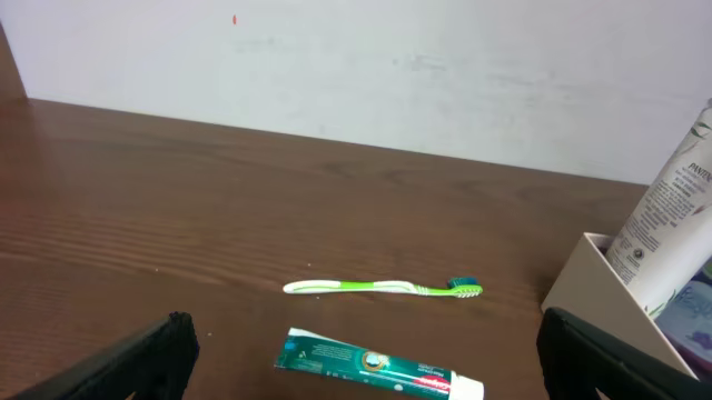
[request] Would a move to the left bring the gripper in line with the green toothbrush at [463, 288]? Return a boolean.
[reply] False
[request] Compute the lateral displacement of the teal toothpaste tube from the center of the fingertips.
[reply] 29 millimetres to the left.
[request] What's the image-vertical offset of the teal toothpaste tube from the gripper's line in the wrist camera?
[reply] 142 millimetres down.
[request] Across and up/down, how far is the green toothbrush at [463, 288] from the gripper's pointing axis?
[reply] 101 millimetres to the right; 157 millimetres down.
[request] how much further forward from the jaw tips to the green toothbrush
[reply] 205 millimetres.
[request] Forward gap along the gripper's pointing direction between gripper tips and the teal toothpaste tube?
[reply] 114 millimetres.
